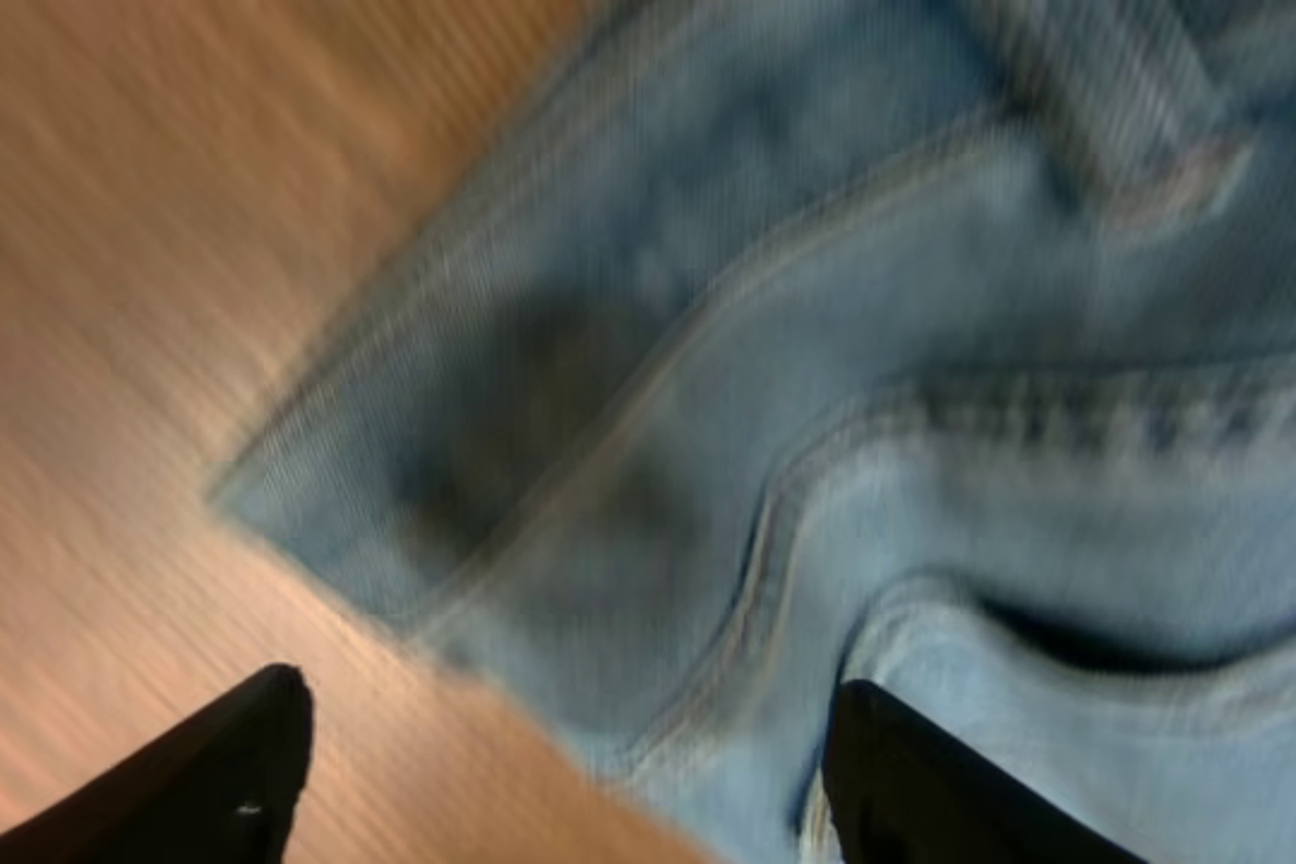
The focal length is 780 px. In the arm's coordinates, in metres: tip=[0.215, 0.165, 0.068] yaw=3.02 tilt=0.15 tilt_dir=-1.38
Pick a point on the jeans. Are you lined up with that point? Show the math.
Jeans: at (850, 325)
Spot straight below the gripper: (585, 483)
Gap right in the image ≈ 0.050 m
Gap up in the image ≈ 0.035 m
Image right, in the arm's axes = (cos(yaw), sin(yaw)) = (cos(3.02), sin(3.02)) = (-0.993, 0.121)
Image up, in the arm's axes = (-sin(yaw), cos(yaw)) = (-0.121, -0.993)
Move = gap right × image right + gap up × image up = 0.050 × (-0.993, 0.121) + 0.035 × (-0.121, -0.993) = (-0.054, -0.029) m
Goal = tip + move = (0.215, 0.165) + (-0.054, -0.029) = (0.161, 0.136) m
Length of the move = √((-0.054)² + (-0.029)²) = 0.061 m
Lined up (within 0.02 m)? 0.061 ≥ 0.02, so no
